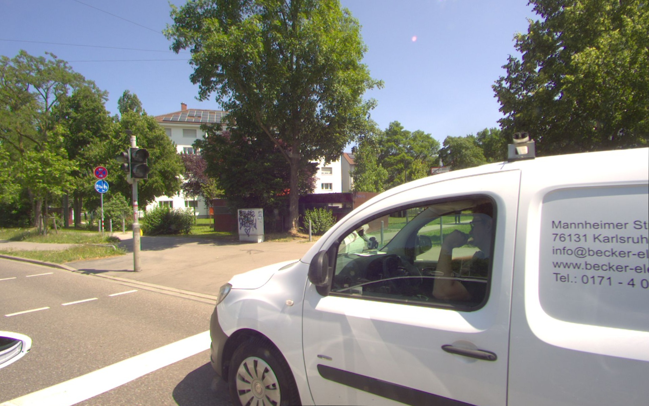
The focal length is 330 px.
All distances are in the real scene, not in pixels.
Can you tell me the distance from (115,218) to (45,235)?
27.1ft

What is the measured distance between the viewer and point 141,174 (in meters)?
8.33

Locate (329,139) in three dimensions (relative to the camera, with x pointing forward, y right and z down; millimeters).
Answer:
(16016, 232, -3220)

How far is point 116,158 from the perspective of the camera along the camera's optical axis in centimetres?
3175

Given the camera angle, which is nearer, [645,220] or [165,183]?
[645,220]

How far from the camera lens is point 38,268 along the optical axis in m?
9.38

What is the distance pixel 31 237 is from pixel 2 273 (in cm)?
1192

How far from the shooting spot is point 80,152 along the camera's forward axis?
3271cm

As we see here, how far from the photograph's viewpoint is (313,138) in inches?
638

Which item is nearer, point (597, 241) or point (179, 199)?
point (597, 241)

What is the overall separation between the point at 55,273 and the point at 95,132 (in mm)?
31936

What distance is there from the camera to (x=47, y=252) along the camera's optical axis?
1214 centimetres

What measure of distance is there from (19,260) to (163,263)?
224 inches

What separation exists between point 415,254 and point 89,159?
127 feet

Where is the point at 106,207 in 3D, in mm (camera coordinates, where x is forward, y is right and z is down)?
(25421, -16705, -143)

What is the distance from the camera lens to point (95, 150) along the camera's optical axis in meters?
31.6

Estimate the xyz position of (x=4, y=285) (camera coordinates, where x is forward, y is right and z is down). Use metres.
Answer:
(7.15, -6.91, 1.57)

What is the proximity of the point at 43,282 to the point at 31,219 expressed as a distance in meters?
36.0

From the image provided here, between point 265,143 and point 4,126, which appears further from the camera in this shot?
point 4,126

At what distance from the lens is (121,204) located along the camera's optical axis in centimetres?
2584

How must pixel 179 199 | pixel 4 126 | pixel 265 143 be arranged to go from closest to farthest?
pixel 265 143, pixel 4 126, pixel 179 199

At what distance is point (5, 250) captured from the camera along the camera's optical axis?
1249 centimetres

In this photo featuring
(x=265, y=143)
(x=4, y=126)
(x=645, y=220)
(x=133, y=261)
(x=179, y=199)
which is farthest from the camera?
(x=179, y=199)
